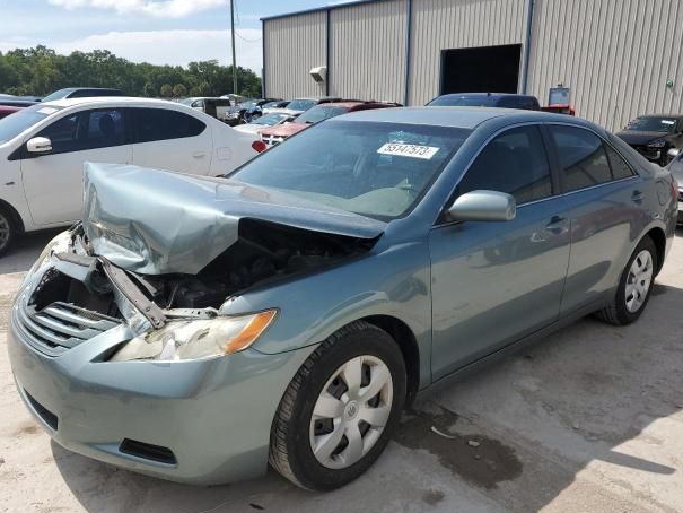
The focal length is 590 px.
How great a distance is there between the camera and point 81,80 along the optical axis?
72.6 meters

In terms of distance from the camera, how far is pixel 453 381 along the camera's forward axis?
305 centimetres

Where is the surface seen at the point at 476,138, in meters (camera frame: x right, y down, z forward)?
(0.73, -0.63, 3.15)

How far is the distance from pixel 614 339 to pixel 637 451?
4.94 ft

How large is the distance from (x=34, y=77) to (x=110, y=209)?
7172 cm

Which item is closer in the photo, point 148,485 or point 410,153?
point 148,485

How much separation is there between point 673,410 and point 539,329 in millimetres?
847

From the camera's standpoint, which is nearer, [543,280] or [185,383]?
[185,383]

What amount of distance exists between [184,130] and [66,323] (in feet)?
17.4

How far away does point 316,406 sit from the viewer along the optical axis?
2.35 m

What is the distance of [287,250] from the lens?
2.63 meters

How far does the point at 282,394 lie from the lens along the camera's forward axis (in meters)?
2.24

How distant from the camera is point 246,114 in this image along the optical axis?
27.2m

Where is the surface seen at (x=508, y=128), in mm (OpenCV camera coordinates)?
(954, -731, 3359)

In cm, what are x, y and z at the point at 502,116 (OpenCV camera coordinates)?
(94, -81, 344)

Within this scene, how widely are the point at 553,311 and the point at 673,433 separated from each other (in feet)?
2.97

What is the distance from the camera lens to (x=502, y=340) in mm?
3285

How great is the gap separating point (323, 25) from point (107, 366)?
29.0 m

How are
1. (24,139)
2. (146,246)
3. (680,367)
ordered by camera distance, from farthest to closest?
1. (24,139)
2. (680,367)
3. (146,246)

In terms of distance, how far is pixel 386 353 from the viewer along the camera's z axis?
8.44 ft

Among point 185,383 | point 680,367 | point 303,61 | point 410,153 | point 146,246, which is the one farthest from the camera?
point 303,61

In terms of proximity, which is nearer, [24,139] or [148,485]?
[148,485]

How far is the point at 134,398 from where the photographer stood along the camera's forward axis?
6.91ft
